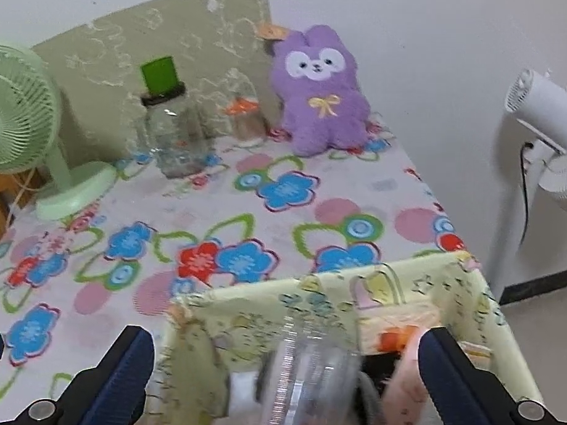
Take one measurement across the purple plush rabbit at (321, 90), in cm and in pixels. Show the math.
Real size ~ 11.7 cm
Edge pixels: (282, 101), (356, 81)
Size in pixels = sqrt((356 - 282)**2 + (101 - 81)**2) = 77 px
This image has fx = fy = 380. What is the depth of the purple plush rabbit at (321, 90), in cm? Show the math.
Depth = focal length * real size / size in pixels = 380 * 11.7 / 77 = 57.7 cm
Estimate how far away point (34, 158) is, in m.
0.49
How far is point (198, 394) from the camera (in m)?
0.22
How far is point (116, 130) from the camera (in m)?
0.67
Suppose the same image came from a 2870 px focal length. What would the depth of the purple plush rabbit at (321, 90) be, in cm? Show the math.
Depth = focal length * real size / size in pixels = 2870 * 11.7 / 77 = 436.1 cm
